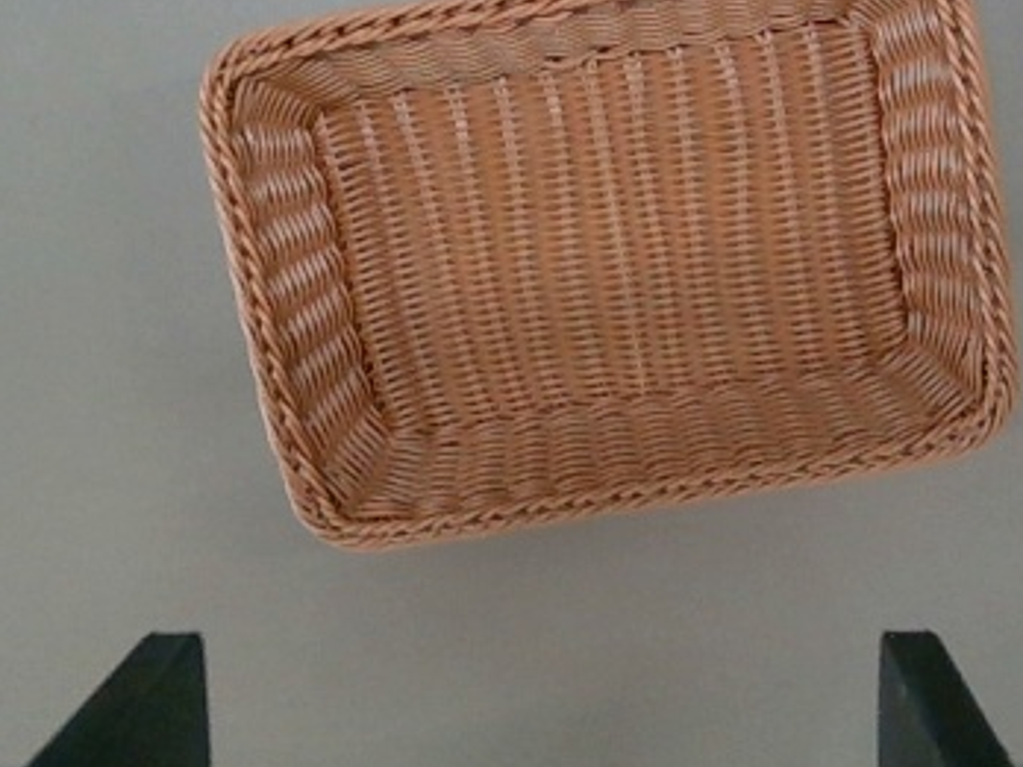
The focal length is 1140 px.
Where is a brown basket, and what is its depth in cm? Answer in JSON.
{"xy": [630, 236], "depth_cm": 56.4}
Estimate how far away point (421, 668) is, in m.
0.603
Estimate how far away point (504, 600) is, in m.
0.598
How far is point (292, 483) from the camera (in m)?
0.524
